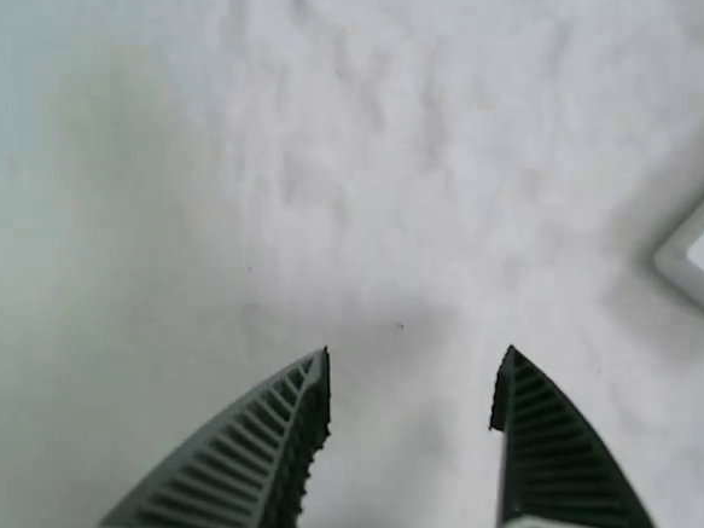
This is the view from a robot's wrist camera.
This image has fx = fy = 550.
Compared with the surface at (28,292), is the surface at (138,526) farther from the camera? No
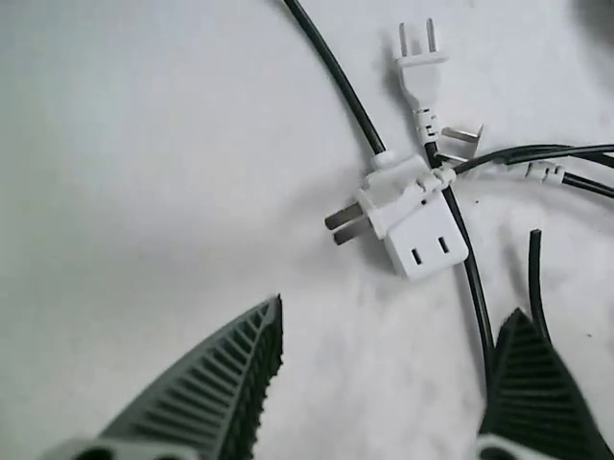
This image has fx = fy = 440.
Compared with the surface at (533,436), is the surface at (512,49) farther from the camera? Yes
